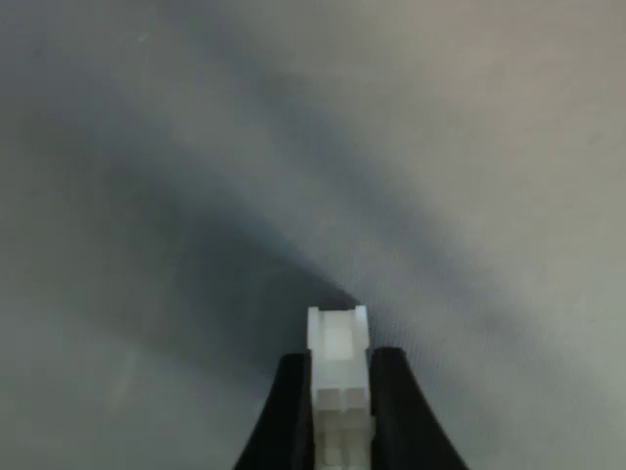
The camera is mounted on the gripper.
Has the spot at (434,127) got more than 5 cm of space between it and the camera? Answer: yep
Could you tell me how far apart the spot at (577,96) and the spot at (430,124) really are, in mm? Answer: Estimated: 27 mm.
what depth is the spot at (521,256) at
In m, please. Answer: The spot at (521,256) sits about 0.12 m away.
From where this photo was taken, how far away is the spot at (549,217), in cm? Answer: Maybe 12 cm.
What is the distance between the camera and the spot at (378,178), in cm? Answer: It's about 12 cm away.
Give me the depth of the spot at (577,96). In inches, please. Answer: The camera is 4 in from the spot at (577,96).
